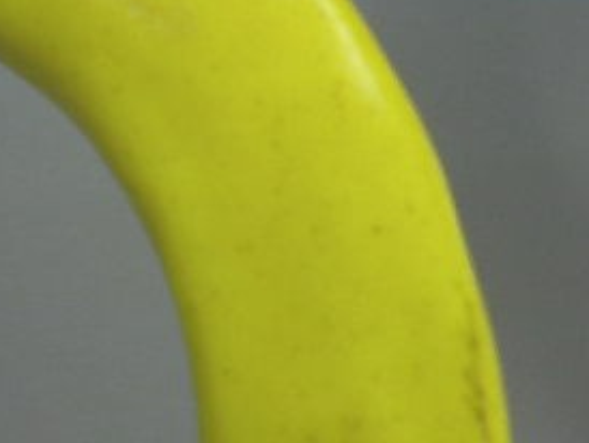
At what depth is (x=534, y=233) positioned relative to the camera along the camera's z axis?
1.418ft

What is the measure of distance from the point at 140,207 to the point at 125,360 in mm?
223

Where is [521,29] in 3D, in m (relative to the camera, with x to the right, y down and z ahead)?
(0.103, -0.087, 0.449)

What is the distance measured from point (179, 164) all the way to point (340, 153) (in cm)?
1.9

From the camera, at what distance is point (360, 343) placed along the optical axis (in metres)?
0.108

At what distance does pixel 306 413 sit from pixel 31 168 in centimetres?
24.2

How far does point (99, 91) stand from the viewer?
118mm

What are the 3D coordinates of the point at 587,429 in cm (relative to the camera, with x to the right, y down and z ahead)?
(12.2, 8.6, 42.7)

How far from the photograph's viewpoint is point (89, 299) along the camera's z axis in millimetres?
334

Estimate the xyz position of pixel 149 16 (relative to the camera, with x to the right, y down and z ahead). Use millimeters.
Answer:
(-17, -24, 114)

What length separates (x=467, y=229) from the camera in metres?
0.416

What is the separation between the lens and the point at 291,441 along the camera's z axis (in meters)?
0.110

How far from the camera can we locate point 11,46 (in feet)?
0.407

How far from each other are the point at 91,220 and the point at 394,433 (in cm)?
24.5

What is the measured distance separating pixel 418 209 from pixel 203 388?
1.30 inches

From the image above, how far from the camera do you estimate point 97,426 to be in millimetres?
329

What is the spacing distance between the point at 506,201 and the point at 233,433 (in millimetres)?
329

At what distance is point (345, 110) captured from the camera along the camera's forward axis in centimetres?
11.3
